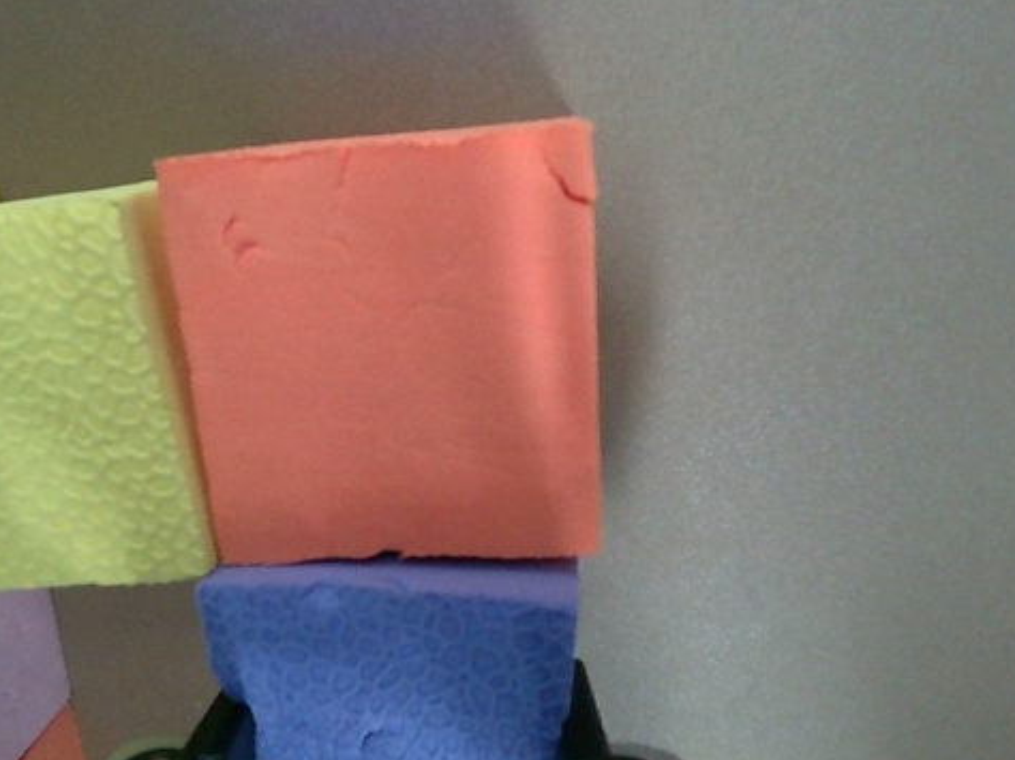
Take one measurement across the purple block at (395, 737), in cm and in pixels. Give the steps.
Actual span ≈ 4.9 cm
Opposite edges: (256, 736), (560, 739)
Span in the image = √((560 − 256)² + (739 − 736)²) = 304 px
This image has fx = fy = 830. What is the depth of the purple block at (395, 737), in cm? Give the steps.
Distance from the camera = focal length × actual span ÷ span in the image = 830 × 4.9 ÷ 304 = 13.4 cm
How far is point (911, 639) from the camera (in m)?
0.187
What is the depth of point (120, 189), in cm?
12.8
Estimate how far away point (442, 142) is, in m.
0.107
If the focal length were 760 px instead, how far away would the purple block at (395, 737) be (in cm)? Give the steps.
Distance from the camera = focal length × actual span ÷ span in the image = 760 × 4.9 ÷ 304 = 12.3 cm
